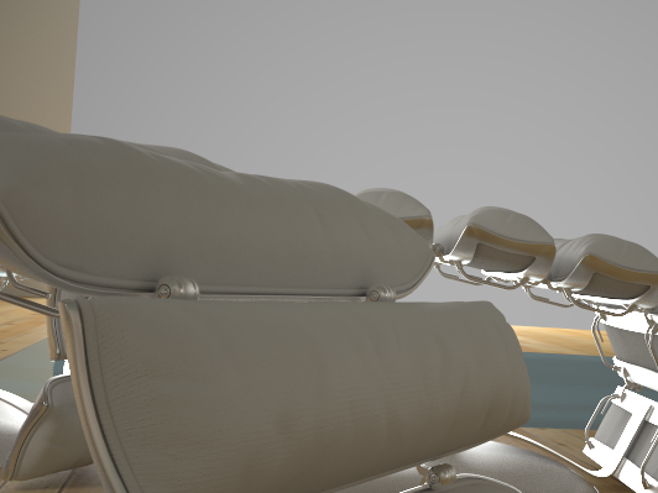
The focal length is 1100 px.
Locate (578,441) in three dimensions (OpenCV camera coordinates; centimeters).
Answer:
(51, 40, 219)

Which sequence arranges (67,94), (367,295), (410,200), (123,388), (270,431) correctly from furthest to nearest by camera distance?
(67,94), (410,200), (367,295), (270,431), (123,388)

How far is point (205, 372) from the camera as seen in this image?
56cm

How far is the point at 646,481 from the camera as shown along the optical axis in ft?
4.93

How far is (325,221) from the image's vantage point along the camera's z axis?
886 mm

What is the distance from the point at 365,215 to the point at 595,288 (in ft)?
2.07

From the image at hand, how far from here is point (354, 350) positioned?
69 cm

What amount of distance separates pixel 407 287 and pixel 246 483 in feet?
1.51

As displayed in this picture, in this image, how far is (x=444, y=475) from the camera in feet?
2.91

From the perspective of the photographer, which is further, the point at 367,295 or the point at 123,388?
the point at 367,295

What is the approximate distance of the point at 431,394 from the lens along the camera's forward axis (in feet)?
2.52

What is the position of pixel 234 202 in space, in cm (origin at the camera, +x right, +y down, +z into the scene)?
(-7, -3, 78)

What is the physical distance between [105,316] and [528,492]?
1060 millimetres

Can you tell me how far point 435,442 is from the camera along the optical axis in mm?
807

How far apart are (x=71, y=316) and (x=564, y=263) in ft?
3.52

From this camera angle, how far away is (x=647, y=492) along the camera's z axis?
1.50 m

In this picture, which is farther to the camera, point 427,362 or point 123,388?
point 427,362

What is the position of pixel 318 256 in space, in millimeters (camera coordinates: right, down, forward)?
(-8, 8, 866)

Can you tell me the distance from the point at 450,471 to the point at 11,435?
3.29ft

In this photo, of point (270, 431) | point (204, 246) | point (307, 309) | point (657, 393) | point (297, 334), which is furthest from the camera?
point (657, 393)

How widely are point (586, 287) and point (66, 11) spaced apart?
20.6ft

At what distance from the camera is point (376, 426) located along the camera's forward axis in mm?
690
